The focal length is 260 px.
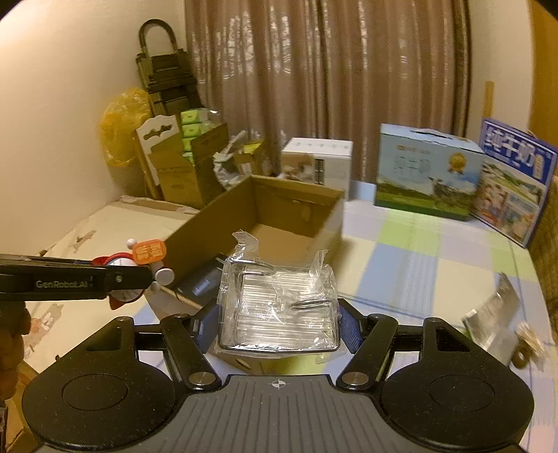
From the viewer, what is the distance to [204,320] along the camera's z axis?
4.15 inches

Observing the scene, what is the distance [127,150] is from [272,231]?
1205 mm

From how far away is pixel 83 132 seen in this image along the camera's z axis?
111.0 cm

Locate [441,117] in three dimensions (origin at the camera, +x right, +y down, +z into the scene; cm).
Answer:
(88.4, -67.6, 110.1)

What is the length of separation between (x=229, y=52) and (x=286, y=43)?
0.426 metres

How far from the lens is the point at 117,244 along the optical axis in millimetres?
1083

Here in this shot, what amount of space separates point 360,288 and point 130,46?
1.918 metres

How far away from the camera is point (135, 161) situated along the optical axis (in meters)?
1.327

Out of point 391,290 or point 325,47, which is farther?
point 325,47

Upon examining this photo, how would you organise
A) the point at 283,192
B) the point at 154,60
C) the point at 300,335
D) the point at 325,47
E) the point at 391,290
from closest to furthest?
the point at 300,335 < the point at 391,290 < the point at 283,192 < the point at 325,47 < the point at 154,60

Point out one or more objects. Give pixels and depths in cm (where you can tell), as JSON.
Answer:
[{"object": "checked tablecloth", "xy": [419, 251], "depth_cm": 50.4}, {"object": "toy", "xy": [120, 259], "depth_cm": 18.9}, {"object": "silver pouch", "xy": [495, 321], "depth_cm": 29.5}, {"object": "clear plastic-wrapped pack", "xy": [279, 307]}]

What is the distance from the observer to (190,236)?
428mm

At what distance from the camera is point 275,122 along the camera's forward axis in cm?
163.1

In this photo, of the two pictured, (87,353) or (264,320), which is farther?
(264,320)

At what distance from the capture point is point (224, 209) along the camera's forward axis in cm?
50.0

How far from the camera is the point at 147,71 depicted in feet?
4.299

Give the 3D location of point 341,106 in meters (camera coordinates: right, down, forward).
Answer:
(0.374, -0.802, 1.377)

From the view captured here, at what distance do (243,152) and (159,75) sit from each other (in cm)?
97.4
